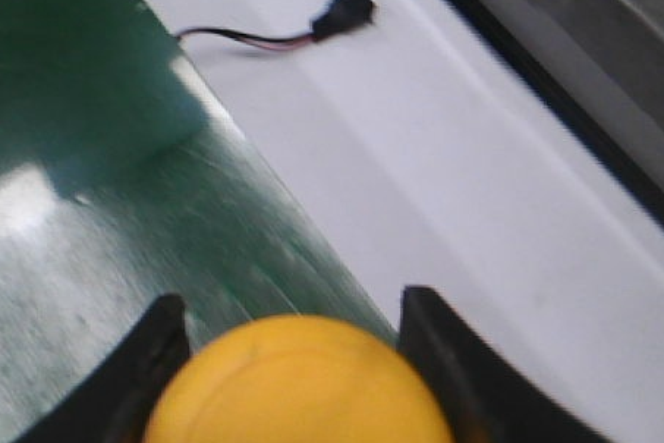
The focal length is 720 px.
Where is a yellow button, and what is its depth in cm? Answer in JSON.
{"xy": [298, 417], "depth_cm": 8.5}
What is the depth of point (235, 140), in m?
0.295
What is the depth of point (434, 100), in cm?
40.0
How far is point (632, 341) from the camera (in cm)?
35.2
